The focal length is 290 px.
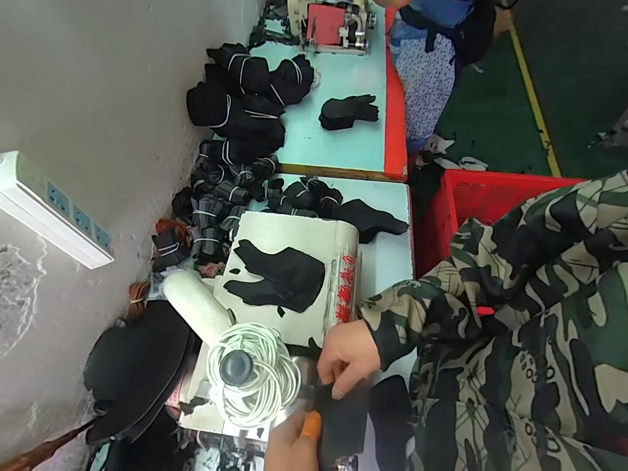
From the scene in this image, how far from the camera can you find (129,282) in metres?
0.529

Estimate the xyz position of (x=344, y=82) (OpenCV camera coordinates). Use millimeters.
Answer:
(103, -521, 980)

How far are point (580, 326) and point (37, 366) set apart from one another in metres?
0.584

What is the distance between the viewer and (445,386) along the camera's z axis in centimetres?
34.1

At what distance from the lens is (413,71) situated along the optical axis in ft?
2.804

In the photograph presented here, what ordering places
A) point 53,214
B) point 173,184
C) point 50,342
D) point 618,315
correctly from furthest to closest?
1. point 173,184
2. point 50,342
3. point 53,214
4. point 618,315

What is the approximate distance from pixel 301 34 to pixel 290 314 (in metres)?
0.987

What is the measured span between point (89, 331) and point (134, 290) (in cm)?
9.3

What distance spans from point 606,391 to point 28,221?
20.44 inches

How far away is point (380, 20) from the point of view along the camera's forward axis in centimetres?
108.5

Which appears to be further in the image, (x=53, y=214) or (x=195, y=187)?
(x=195, y=187)

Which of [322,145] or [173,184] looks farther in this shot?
[322,145]

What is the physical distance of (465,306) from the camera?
349 millimetres

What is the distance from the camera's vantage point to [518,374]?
264 millimetres

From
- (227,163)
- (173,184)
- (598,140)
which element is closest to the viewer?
(173,184)

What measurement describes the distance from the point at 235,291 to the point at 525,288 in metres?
0.387

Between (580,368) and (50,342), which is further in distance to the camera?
(50,342)

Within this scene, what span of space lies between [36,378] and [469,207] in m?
1.254

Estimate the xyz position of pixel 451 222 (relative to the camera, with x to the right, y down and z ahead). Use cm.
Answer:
(52.3, -4.9, 109.3)

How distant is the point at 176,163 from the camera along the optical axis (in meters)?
0.645

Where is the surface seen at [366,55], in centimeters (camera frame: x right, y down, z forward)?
(18.6, -62.9, 100.8)

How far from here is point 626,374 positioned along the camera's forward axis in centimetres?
17.0

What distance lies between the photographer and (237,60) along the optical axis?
29.55 inches
